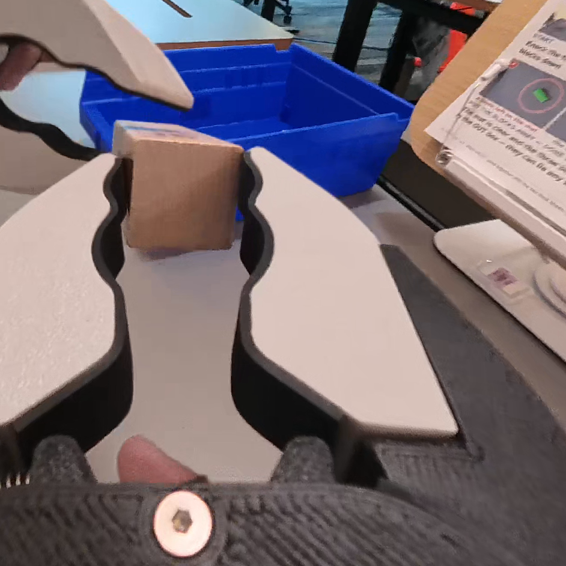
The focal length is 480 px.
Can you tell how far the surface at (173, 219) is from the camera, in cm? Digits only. 12.5
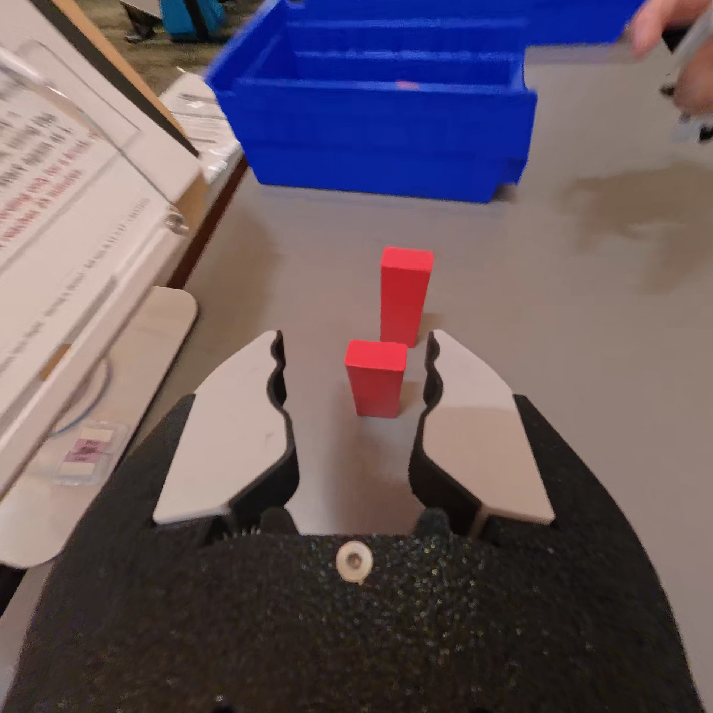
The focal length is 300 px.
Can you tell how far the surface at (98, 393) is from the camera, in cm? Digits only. 24.2
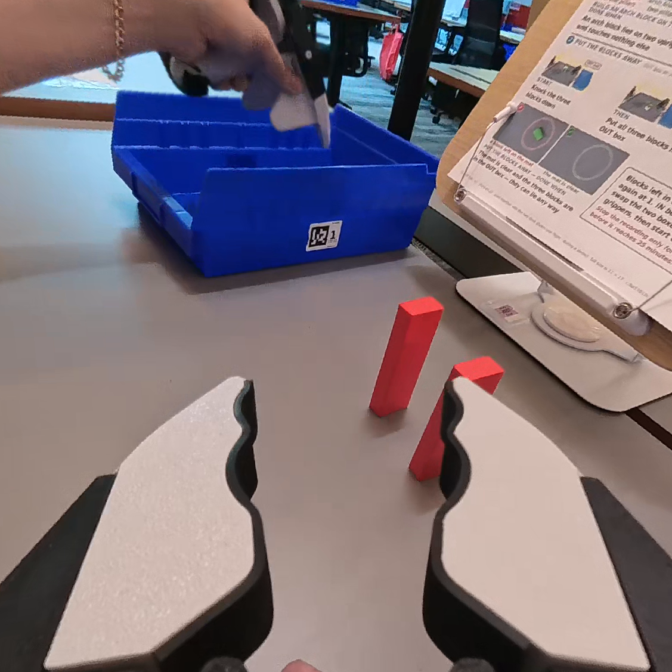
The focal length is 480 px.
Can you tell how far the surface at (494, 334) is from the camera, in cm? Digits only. 48.6
